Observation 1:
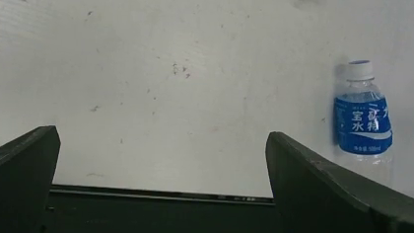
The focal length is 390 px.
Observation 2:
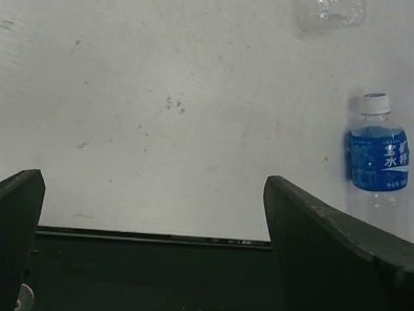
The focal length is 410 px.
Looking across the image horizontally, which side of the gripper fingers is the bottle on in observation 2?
right

